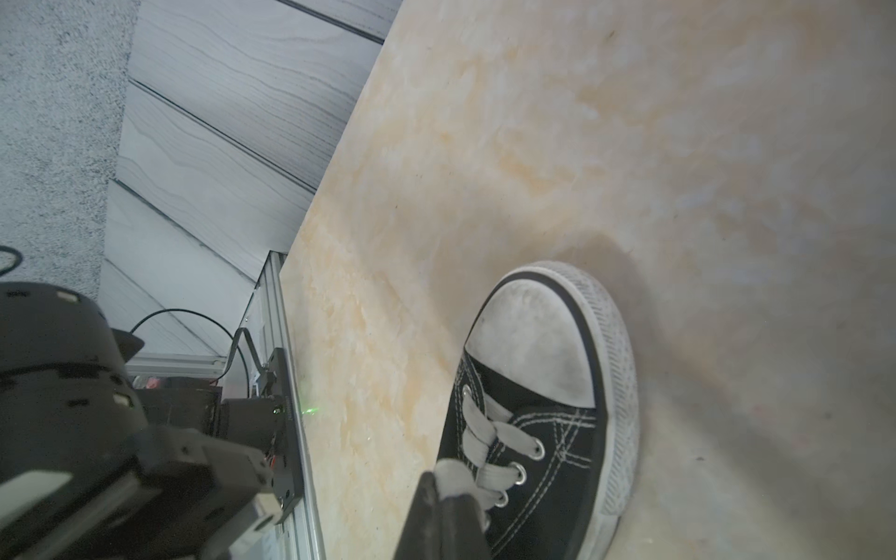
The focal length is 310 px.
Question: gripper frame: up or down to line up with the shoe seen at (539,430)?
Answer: Down

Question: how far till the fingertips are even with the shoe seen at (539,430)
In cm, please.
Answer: 3.5 centimeters

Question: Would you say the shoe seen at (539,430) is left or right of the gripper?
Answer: Right

